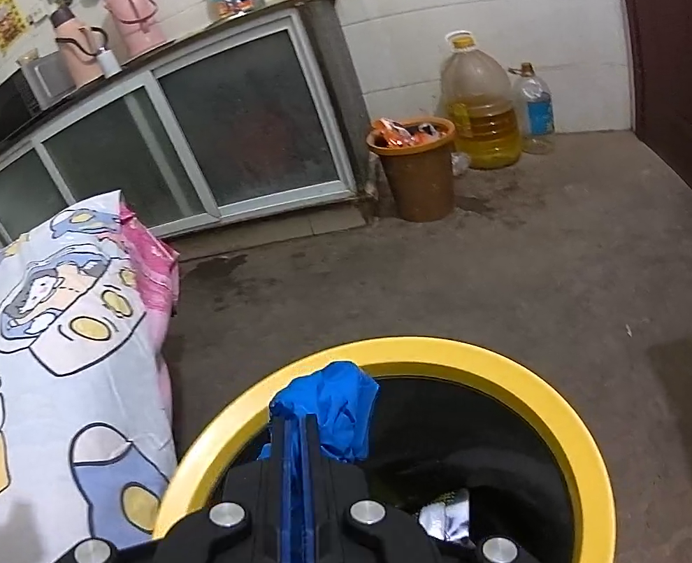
Which of these two is further from the camera: point (154, 292), point (5, 8)?
point (5, 8)

the depth at point (205, 13)?
about 1.43m

Tell me which of point (251, 531) and point (362, 80) sits nearer to the lens.
point (251, 531)

Who's farther from the camera here, point (226, 316) or point (420, 424)?
point (226, 316)

Estimate how far point (5, 8) lies from point (362, 80) in the physical scene.
about 1.84m

Find the real distance, not the image one, between point (226, 316) and point (251, 531).
about 1.18m

How far is point (420, 424) located from point (205, 13)?
about 1.75m

